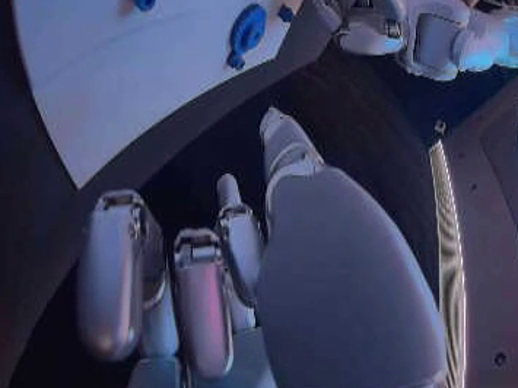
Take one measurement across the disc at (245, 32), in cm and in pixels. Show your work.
True span ≈ 5.6 cm
Edge pixels: (235, 50), (260, 7)
Apparent span = √((260 - 235)² + (50 - 7)²) = 50 px
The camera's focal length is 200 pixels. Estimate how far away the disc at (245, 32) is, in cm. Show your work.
Depth = focal length · true span / apparent span = 200 · 5.6 / 50 = 22.4 cm
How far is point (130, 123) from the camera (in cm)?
15.6
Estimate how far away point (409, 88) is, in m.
2.00
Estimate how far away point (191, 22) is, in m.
0.14
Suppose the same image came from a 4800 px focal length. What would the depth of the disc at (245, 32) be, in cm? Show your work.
Depth = focal length · true span / apparent span = 4800 · 5.6 / 50 = 537.6 cm
